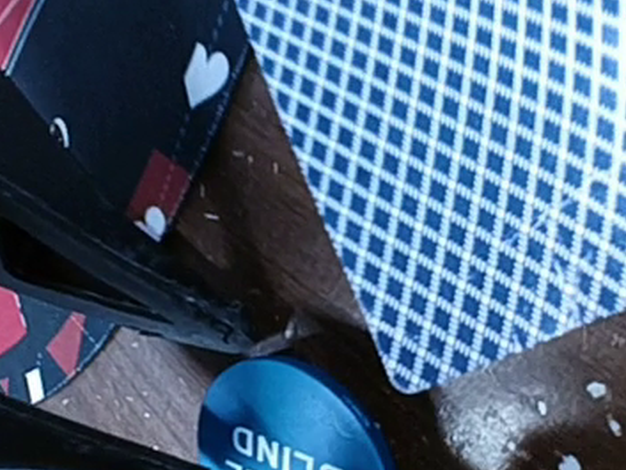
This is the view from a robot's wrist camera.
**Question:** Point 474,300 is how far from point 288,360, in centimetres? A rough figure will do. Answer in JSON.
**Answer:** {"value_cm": 5}

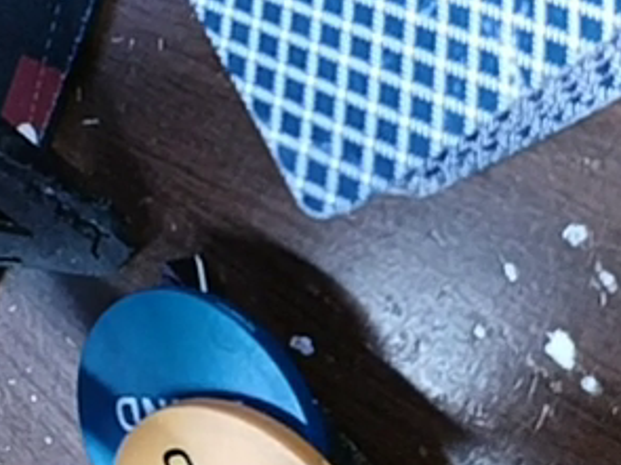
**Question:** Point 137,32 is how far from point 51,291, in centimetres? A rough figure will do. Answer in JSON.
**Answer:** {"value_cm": 6}

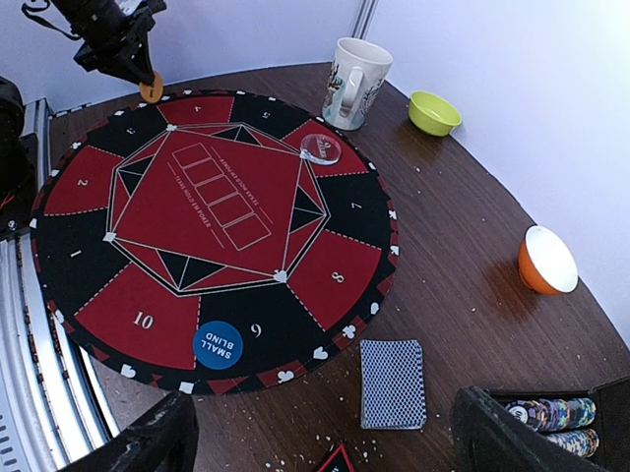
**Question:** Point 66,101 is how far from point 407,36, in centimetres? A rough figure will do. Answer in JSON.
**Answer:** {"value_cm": 72}

